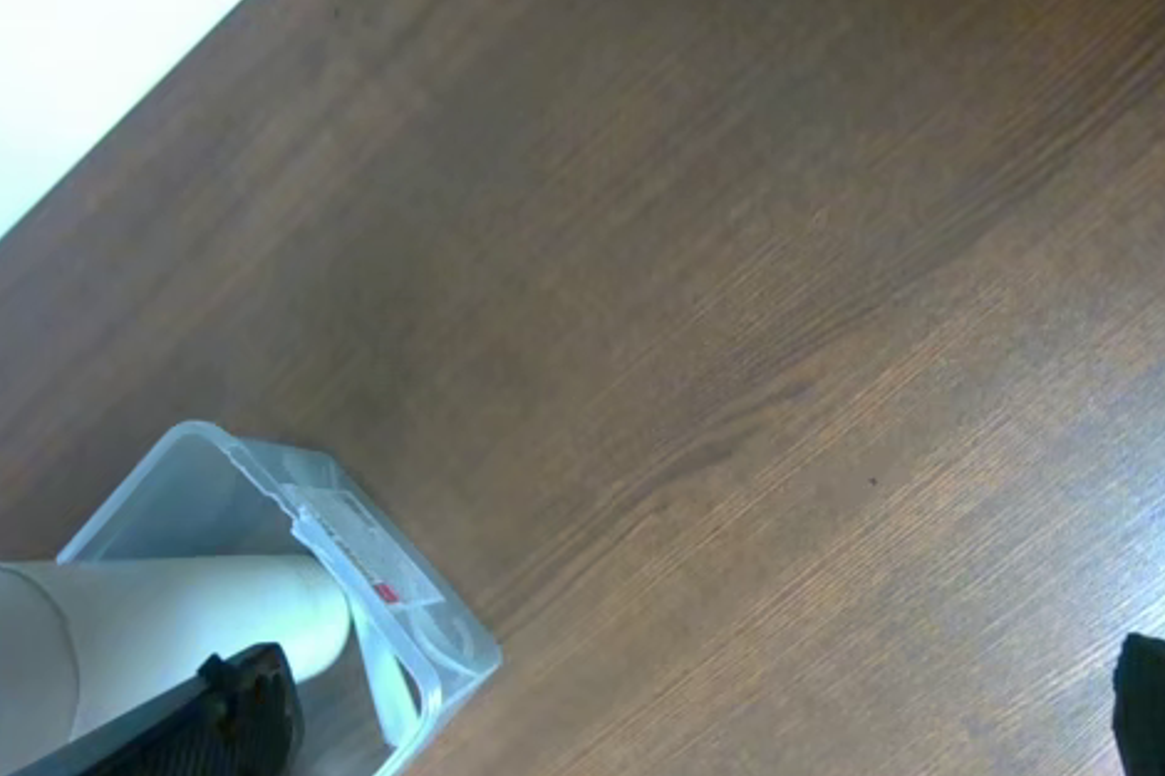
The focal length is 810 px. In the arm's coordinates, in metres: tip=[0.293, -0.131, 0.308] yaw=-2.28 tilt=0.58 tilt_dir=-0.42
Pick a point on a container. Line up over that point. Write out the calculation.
Container: at (226, 494)
Spot straight below the gripper: (804, 540)
Error right in the image ≈ -0.301 m
Error up in the image ≈ 0.020 m
Image right, in the arm's axes = (cos(yaw), sin(yaw)) = (cos(-2.28), sin(-2.28)) = (-0.651, -0.759)
Image up, in the arm's axes = (-sin(yaw), cos(yaw)) = (0.759, -0.651)
Move = error right · image right + error up · image up = -0.301 · (-0.651, -0.759) + 0.020 · (0.759, -0.651) = (0.211, 0.215) m
New position = tip + move = (0.293, -0.131) + (0.211, 0.215) = (0.504, 0.084) m
Distance to move = √(0.211² + 0.215²) = 0.301 m
Lined up already (within 0.02 m)? 0.301 ≥ 0.02, so no
